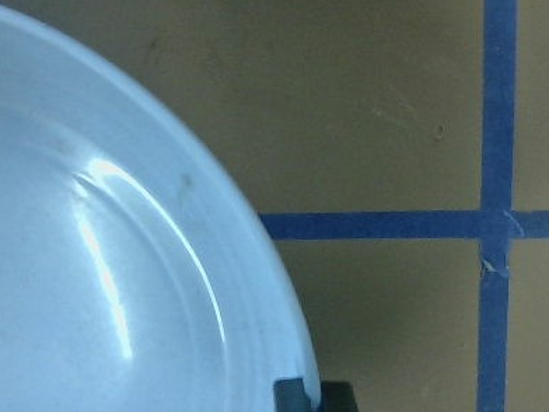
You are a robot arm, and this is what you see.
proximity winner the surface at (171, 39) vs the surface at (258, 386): The surface at (258, 386).
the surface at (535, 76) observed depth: 0.206m.
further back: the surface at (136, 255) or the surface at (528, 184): The surface at (528, 184).
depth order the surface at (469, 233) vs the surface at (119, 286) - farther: The surface at (469, 233).
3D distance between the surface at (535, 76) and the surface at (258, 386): 0.131m.
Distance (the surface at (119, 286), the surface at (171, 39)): 0.094m.
